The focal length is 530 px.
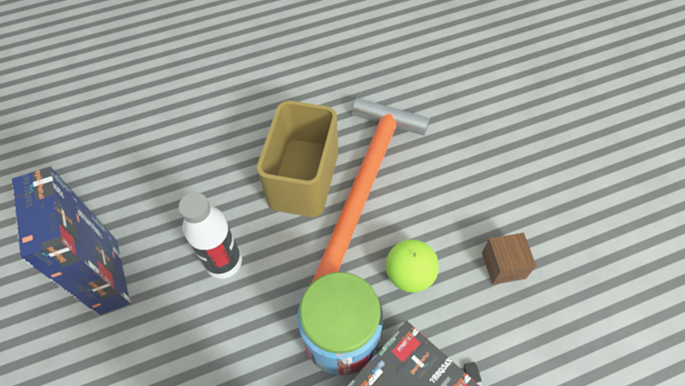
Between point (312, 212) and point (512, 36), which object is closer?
point (312, 212)

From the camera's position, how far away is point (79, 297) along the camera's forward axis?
598mm

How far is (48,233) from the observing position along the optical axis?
509mm

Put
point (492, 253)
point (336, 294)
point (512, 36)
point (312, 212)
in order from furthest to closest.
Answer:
1. point (512, 36)
2. point (312, 212)
3. point (492, 253)
4. point (336, 294)

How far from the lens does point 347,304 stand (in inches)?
21.53

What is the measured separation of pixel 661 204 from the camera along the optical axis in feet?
2.352

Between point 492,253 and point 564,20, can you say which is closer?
point 492,253

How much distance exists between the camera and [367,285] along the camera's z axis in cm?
55.6

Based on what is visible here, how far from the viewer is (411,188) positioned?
73.6cm

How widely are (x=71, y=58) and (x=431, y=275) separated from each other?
0.674m

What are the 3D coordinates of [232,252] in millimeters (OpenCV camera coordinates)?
(-131, 71, 641)

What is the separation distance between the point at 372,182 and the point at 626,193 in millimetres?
345

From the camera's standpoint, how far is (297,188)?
0.654 m

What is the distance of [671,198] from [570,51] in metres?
0.283

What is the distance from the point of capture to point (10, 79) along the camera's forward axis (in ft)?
2.781

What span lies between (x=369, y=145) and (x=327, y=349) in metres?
0.323

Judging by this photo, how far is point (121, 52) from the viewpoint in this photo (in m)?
0.873

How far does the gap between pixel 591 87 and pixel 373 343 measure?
54.5 centimetres

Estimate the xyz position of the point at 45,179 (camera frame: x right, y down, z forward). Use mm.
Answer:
(-299, -14, 539)

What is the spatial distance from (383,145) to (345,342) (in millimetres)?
309

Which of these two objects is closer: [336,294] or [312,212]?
[336,294]

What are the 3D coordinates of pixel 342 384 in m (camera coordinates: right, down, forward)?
(0.000, 0.218, 0.609)

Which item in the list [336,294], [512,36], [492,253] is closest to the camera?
[336,294]
